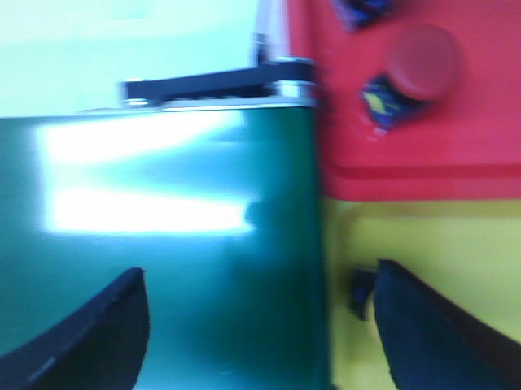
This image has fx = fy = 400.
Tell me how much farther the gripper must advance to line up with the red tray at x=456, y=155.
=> Moving straight along its axis, the tool tip reaches the level of the red tray at x=456, y=155 after 17 cm.
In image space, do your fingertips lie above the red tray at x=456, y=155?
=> No.
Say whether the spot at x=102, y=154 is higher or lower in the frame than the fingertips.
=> The spot at x=102, y=154 is higher in the frame.
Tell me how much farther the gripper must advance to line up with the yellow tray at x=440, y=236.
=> Moving straight along its axis, the tool tip reaches the level of the yellow tray at x=440, y=236 after 15 cm.
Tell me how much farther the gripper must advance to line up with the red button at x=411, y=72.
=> Moving straight along its axis, the tool tip reaches the level of the red button at x=411, y=72 after 11 cm.
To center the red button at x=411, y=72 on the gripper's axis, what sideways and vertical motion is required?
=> Aligning the claw with the red button at x=411, y=72 in gripper coordinates takes 7 cm to the right and 5 cm up.
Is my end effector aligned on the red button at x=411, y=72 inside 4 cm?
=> No.
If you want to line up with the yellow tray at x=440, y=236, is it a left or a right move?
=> In this image, the yellow tray at x=440, y=236 sits on the gripper's right.
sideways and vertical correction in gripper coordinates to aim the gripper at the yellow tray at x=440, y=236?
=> The sideways and vertical offset from the gripper's axis to the yellow tray at x=440, y=236 is 12 cm to the right and 6 cm down.
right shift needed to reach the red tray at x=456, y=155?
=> Yes.
